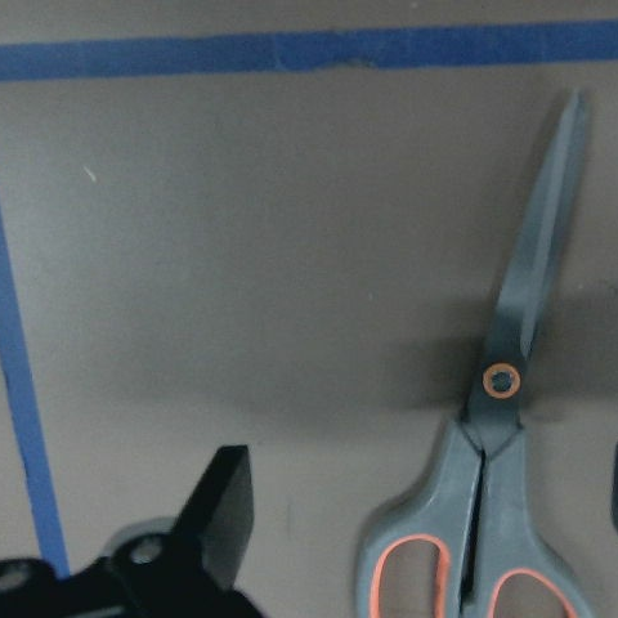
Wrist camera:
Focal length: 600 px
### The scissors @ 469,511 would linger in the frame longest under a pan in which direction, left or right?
right

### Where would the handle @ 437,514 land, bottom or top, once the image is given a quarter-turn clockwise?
bottom

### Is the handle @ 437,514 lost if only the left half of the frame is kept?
yes

